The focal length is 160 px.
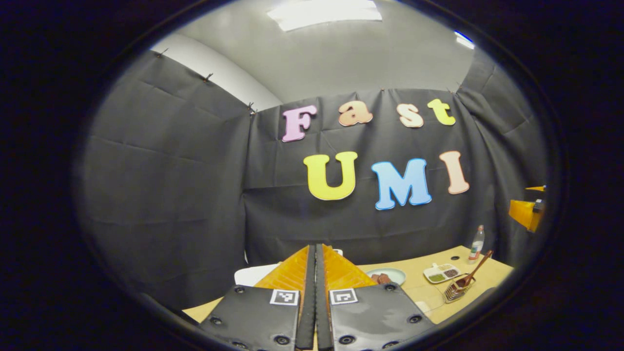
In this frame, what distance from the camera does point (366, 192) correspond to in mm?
922

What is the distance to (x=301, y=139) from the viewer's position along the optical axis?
1.210 m

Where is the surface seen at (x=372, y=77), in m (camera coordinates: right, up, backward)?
(1.103, 2.068, -2.093)

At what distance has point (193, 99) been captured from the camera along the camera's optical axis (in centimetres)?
78.3

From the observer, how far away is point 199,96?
830mm

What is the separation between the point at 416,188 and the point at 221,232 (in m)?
1.374

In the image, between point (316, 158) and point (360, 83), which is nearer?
point (316, 158)

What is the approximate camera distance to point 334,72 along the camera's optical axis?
2208 millimetres

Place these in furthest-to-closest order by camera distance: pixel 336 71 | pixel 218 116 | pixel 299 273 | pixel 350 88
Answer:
pixel 350 88 → pixel 336 71 → pixel 218 116 → pixel 299 273

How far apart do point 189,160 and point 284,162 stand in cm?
72.3

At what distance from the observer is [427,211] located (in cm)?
74.4

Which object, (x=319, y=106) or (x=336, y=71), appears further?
(x=336, y=71)

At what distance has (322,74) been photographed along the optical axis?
7.594 ft

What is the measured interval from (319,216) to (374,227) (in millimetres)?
363

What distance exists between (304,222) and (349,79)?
9.437ft

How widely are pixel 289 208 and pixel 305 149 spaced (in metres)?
0.509

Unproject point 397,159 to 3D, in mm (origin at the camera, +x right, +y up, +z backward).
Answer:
(555, 135, -892)

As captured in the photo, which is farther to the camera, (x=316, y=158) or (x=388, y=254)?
(x=316, y=158)

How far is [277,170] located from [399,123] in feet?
3.335

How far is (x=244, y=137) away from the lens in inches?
55.86

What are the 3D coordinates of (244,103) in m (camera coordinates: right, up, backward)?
(-0.777, 0.991, -1.499)

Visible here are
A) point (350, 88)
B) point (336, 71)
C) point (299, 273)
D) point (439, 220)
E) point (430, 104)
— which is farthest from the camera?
point (350, 88)

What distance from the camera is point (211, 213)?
913mm
